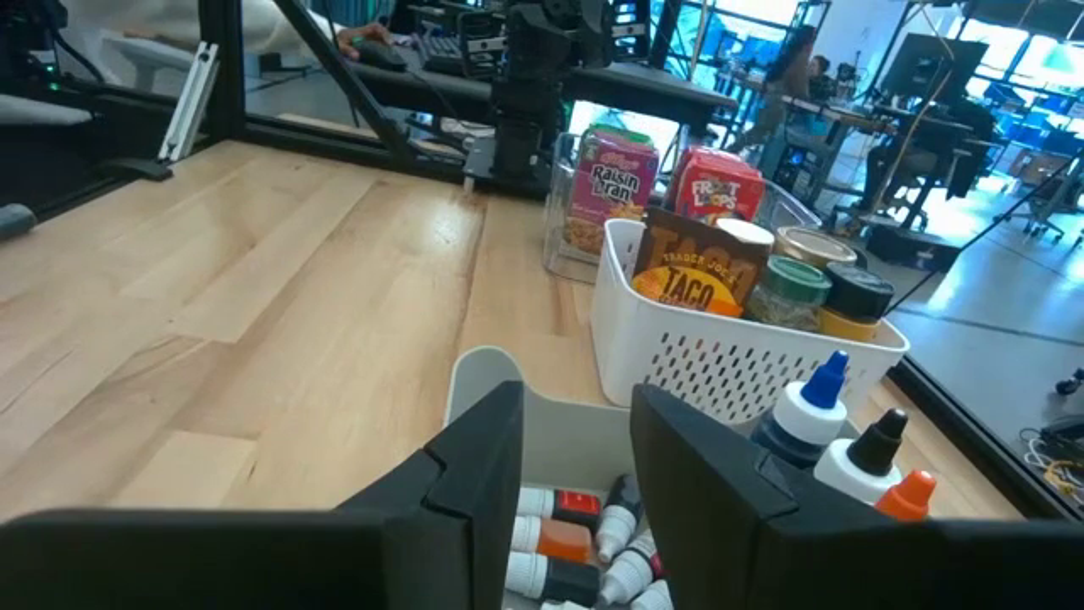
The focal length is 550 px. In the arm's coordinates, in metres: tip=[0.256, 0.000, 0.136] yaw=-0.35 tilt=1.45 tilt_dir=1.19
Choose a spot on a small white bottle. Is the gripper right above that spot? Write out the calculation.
Small white bottle: at (856, 468)
Where the gripper would land: below the picture
Offset right in the picture: about 0.125 m
Offset up in the picture: about 0.066 m
Picture right, in the arm's axes = (cos(yaw), sin(yaw)) = (cos(-0.35), sin(-0.35)) = (0.939, -0.343)
Picture up, in the arm's axes = (-sin(yaw), cos(yaw)) = (0.343, 0.939)
Move = offset right * picture right + offset up * picture up = 0.125 * (0.939, -0.343) + 0.066 * (0.343, 0.939) = (0.140, 0.019) m
Goal = tip + move = (0.256, 0.000) + (0.140, 0.019) = (0.396, 0.019) m
Length of the move = sqrt(0.140^2 + 0.019^2) = 0.141 m
Lined up (within 0.02 m)? 0.141 >= 0.02, so no
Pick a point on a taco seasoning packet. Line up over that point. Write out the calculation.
Taco seasoning packet: at (698, 265)
Where the gripper would land: below the picture
Offset right in the picture: about 0.107 m
Offset up in the picture: about 0.239 m
Picture right, in the arm's axes = (cos(yaw), sin(yaw)) = (cos(-0.35), sin(-0.35)) = (0.939, -0.343)
Picture up, in the arm's axes = (-sin(yaw), cos(yaw)) = (0.343, 0.939)
Move = offset right * picture right + offset up * picture up = 0.107 * (0.939, -0.343) + 0.239 * (0.343, 0.939) = (0.182, 0.188) m
Goal = tip + move = (0.256, 0.000) + (0.182, 0.188) = (0.438, 0.188) m
Length of the move = sqrt(0.182^2 + 0.188^2) = 0.262 m
Lined up before moving (within 0.02 m)? 0.262 >= 0.02, so no
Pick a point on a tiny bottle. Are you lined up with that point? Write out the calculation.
Tiny bottle: at (800, 426)
Where the gripper would land: below the picture
Offset right in the picture: about 0.118 m
Offset up in the picture: about 0.095 m
Picture right, in the arm's axes = (cos(yaw), sin(yaw)) = (cos(-0.35), sin(-0.35)) = (0.939, -0.343)
Picture up, in the arm's axes = (-sin(yaw), cos(yaw)) = (0.343, 0.939)
Move = offset right * picture right + offset up * picture up = 0.118 * (0.939, -0.343) + 0.095 * (0.343, 0.939) = (0.143, 0.049) m
Goal = tip + move = (0.256, 0.000) + (0.143, 0.049) = (0.399, 0.049) m
Length of the move = sqrt(0.143^2 + 0.049^2) = 0.151 m
Lined up (within 0.02 m)? 0.151 >= 0.02, so no
